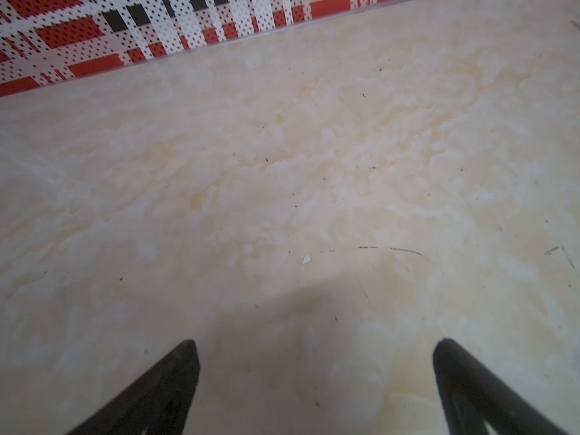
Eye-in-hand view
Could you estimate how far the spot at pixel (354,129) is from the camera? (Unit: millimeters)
245 mm
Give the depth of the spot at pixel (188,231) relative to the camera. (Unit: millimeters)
219 mm
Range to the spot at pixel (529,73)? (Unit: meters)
0.25 m
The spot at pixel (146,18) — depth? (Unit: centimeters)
36 cm
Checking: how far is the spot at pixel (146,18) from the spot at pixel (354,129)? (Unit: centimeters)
34 cm
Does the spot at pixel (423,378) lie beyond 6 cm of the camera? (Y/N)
Y
